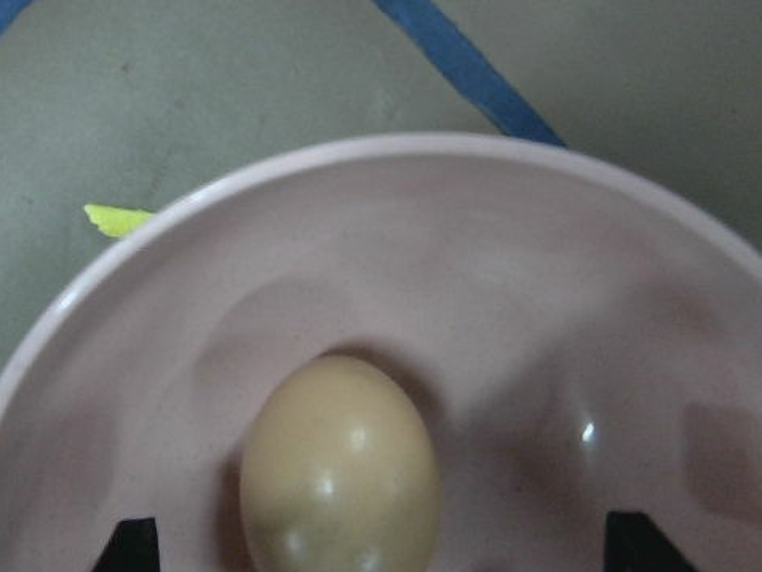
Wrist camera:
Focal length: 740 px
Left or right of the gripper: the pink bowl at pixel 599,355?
right

